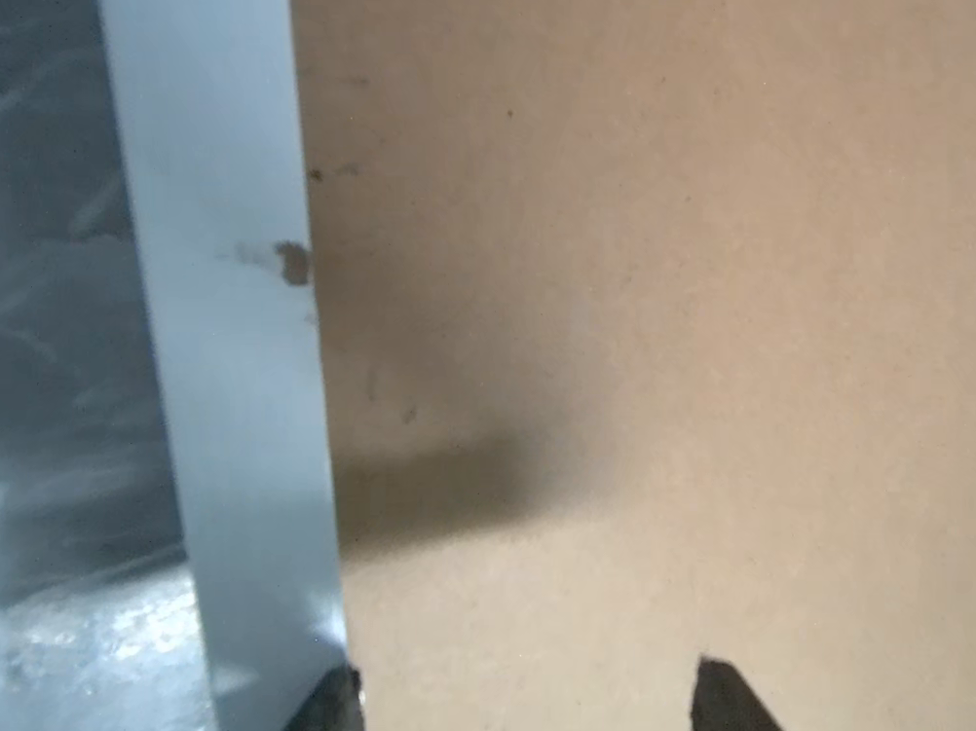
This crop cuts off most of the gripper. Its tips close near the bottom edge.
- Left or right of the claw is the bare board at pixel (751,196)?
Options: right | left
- right
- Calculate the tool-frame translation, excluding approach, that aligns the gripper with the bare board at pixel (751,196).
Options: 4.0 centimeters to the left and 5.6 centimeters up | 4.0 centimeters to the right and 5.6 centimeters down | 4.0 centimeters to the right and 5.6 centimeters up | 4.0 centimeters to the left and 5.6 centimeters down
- 4.0 centimeters to the right and 5.6 centimeters up
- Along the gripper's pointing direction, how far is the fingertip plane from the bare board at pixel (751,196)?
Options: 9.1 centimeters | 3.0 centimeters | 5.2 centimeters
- 5.2 centimeters
